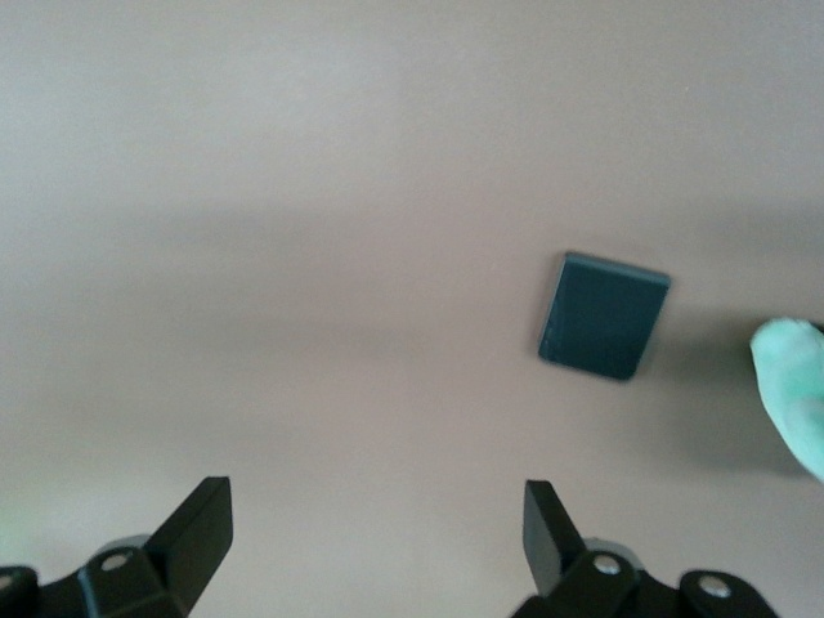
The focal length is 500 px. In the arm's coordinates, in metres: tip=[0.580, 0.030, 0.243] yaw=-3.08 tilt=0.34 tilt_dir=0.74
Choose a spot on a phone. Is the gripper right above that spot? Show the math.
Phone: at (604, 316)
Where the gripper would land: (480, 291)
Error right in the picture ≈ 0.092 m
Error up in the picture ≈ -0.011 m
Picture right, in the arm's axes = (cos(yaw), sin(yaw)) = (cos(-3.08), sin(-3.08)) = (-0.998, -0.062)
Picture up, in the arm's axes = (-sin(yaw), cos(yaw)) = (0.062, -0.998)
Move = error right × picture right + error up × picture up = 0.092 × (-0.998, -0.062) + (-0.011) × (0.062, -0.998) = (-0.092, 0.005) m
New position = tip + move = (0.580, 0.030) + (-0.092, 0.005) = (0.488, 0.035) m
Distance to move = √((-0.092)² + 0.005²) = 0.092 m
Lined up (within 0.02 m)? 0.092 ≥ 0.02, so no
